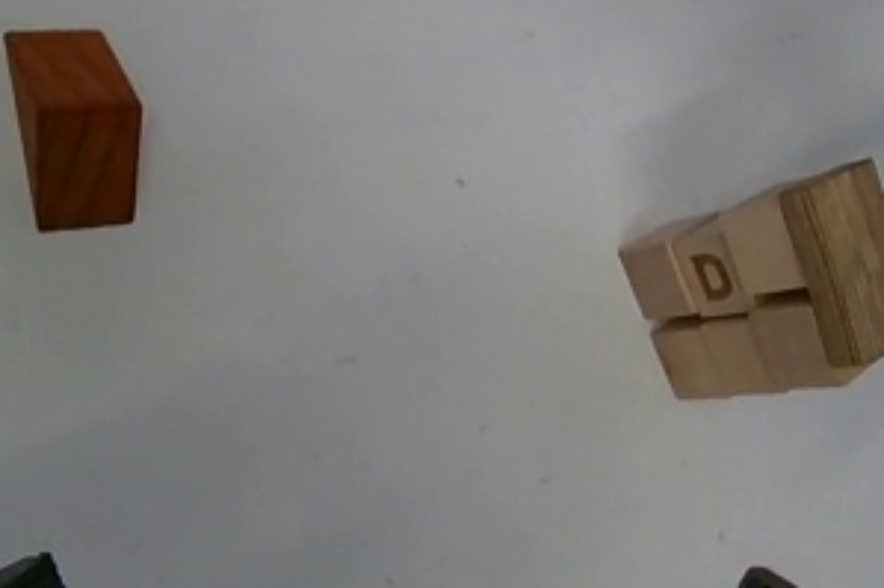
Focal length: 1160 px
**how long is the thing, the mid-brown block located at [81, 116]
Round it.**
2 inches.

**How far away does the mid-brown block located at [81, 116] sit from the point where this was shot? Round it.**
13 inches.

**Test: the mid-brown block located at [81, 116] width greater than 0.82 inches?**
Yep.

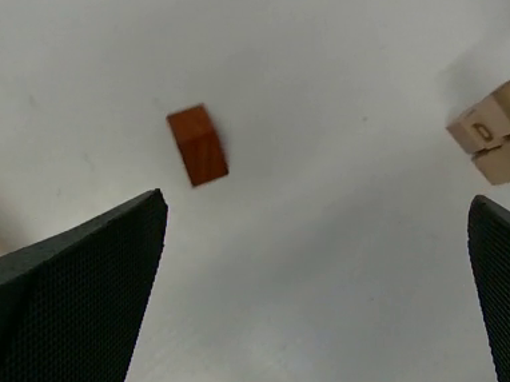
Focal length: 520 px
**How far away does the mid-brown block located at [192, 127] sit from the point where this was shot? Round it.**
15 inches.

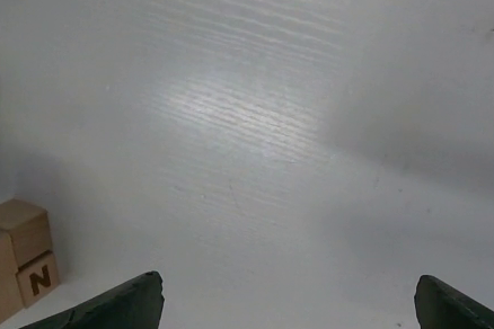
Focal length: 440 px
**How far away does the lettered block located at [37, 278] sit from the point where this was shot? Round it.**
12 inches.

